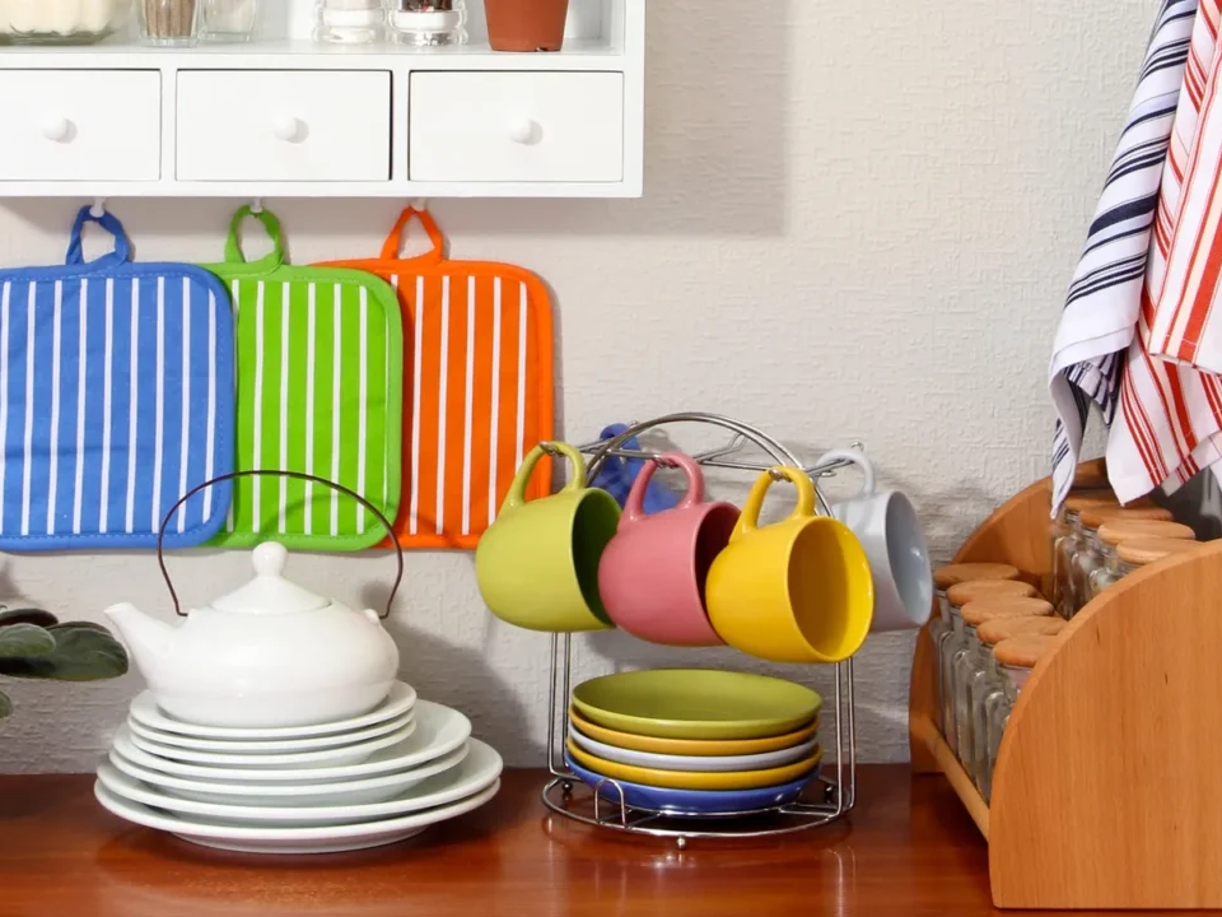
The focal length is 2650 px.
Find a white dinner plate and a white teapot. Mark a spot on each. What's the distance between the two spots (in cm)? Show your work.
White dinner plate: pixel (288, 836), depth ≈ 162.4 cm
White teapot: pixel (264, 656), depth ≈ 164.4 cm
Offset across the image ≈ 11.0 cm
Depth offset = 164.4 - 162.4 = 2.0 cm
Straight-line distance = sqrt(offset across the image^2 + depth offset^2) = sqrt(11.0^2 + 2.0^2) = 11.2 cm
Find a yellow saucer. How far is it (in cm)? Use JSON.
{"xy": [695, 776], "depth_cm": 167.5}
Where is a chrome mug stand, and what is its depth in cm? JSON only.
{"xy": [694, 825], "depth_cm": 172.2}
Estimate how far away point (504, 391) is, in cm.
182.7
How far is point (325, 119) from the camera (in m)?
1.689
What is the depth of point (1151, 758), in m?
1.554
